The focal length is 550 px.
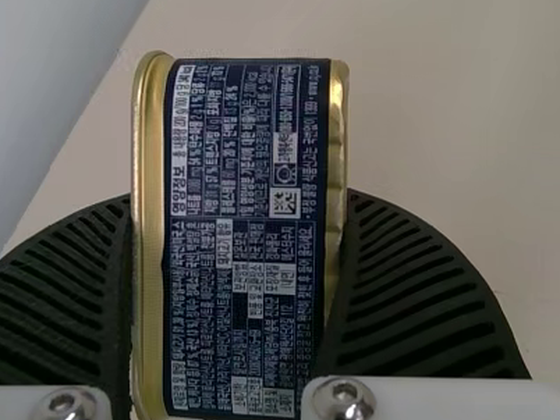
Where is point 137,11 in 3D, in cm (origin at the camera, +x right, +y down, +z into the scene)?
(-13.3, -18.4, 49.7)

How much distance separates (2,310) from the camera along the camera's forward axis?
0.092 metres

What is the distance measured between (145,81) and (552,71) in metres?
0.226

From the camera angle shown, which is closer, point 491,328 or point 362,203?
point 491,328

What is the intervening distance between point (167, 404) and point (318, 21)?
0.292 metres

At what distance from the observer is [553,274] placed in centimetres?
23.7

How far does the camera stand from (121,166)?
0.400m

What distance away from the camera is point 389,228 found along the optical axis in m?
0.119

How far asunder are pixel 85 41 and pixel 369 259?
439mm

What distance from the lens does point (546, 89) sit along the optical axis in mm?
266

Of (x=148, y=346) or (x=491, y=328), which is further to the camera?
(x=148, y=346)

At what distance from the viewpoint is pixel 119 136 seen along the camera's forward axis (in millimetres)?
413

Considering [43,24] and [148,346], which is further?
[43,24]

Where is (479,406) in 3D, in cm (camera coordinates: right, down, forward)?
(2.4, 2.4, 6.7)

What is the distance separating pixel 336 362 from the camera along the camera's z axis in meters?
0.084

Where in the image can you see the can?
(250, 246)

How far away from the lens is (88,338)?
8.8cm

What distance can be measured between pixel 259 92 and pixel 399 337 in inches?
2.29
